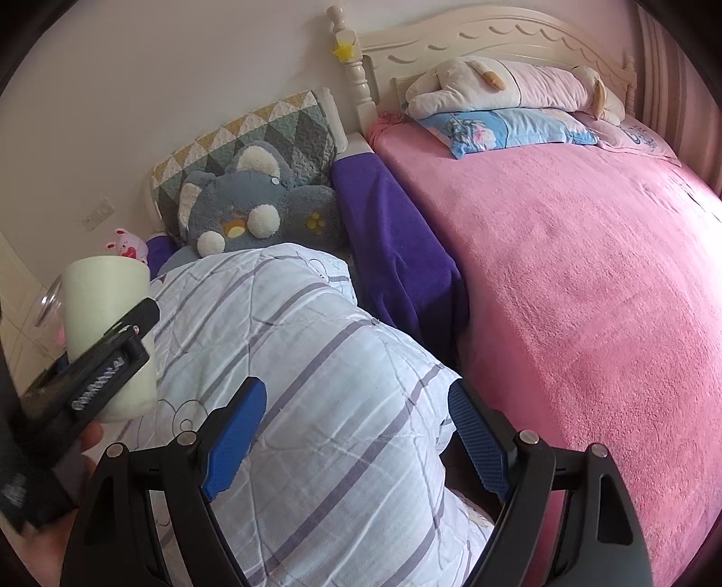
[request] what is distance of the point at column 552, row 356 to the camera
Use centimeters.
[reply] 29.8 cm
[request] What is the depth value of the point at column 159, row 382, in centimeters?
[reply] 21.9 cm
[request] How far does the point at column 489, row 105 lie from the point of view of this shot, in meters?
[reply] 0.630 m
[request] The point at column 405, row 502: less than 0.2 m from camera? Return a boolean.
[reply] true
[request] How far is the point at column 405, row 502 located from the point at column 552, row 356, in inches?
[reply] 11.5 in
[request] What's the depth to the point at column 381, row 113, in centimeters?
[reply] 84.8 cm
